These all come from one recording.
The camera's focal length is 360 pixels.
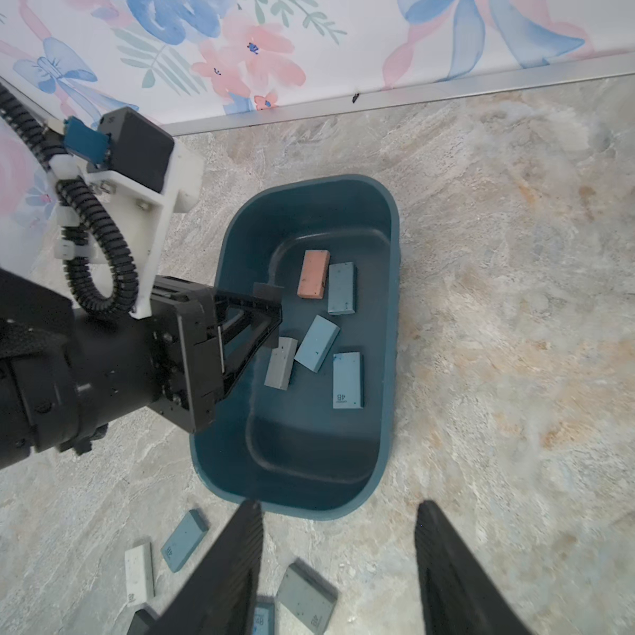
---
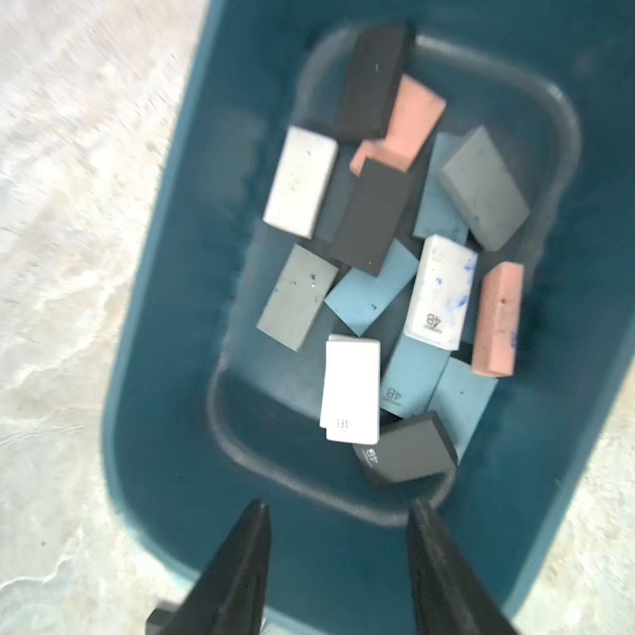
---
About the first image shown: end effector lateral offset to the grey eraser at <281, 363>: left: 0.058 m
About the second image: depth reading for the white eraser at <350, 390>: 0.164 m
